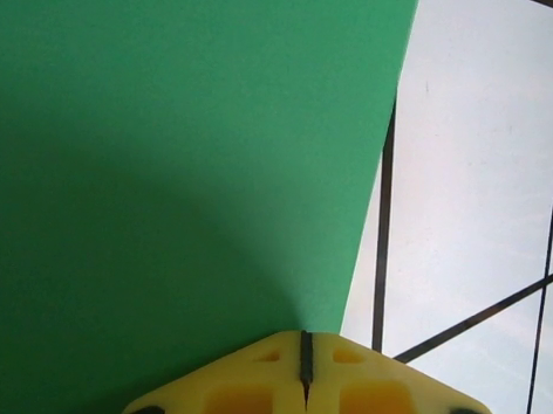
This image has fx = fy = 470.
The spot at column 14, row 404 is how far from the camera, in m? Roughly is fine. 0.07 m
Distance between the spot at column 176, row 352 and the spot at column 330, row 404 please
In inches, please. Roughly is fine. 1 in
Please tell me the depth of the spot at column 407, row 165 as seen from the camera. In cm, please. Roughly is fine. 11 cm
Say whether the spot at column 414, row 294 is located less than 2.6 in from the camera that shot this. nope
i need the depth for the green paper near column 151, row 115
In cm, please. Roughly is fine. 7 cm
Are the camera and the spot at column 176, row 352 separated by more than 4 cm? yep
